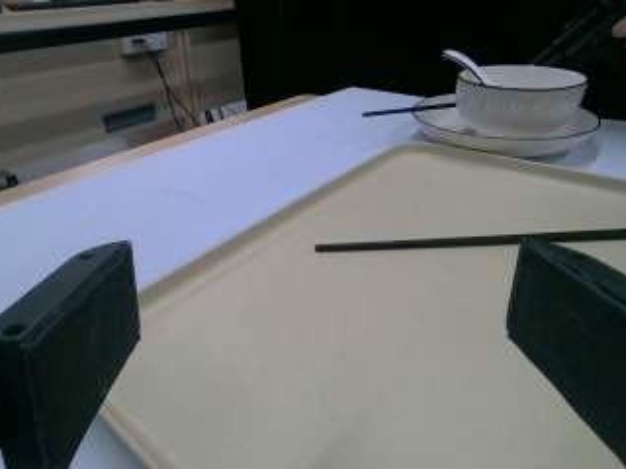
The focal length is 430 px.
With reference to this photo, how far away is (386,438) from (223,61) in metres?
1.67

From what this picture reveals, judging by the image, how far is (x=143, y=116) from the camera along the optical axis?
1.48 m

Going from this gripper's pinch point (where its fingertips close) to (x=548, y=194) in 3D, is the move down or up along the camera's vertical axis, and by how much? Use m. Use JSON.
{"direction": "up", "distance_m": 0.040}

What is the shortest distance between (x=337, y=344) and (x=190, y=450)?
3.36 inches

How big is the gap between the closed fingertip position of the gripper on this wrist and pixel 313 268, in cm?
16.2

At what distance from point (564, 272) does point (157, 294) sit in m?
0.21

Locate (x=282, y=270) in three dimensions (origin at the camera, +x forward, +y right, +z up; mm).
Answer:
(274, -20, -23)

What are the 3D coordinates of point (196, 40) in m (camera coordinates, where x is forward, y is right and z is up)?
(1.498, -0.421, 0.703)

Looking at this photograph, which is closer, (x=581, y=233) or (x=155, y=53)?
(x=581, y=233)

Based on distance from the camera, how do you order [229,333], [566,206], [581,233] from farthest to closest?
[566,206], [581,233], [229,333]

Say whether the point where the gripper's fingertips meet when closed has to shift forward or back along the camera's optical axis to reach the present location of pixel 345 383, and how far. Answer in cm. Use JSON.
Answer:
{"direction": "forward", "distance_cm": 8.3}

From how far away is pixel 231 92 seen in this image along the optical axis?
1.70m

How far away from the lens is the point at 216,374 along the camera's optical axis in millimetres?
201

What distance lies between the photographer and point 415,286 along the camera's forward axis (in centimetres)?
25.9

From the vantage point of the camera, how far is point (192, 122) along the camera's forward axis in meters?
1.63

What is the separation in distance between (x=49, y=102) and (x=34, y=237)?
1170mm

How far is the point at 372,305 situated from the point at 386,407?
6.7 cm

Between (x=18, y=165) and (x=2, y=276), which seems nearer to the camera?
(x=2, y=276)

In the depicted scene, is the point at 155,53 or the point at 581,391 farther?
the point at 155,53

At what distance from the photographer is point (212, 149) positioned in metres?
0.48

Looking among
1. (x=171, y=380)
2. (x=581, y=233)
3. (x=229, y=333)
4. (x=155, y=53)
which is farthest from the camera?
(x=155, y=53)

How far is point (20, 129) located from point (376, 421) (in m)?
1.43

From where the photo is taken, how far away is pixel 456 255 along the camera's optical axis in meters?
0.29

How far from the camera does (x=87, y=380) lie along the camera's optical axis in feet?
0.23

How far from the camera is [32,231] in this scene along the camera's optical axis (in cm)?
32.1

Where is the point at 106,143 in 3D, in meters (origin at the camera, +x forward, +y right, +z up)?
(1.415, -0.717, 0.316)

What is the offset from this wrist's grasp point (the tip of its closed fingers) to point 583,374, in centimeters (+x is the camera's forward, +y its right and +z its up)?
(-3.3, 4.9, -1.8)
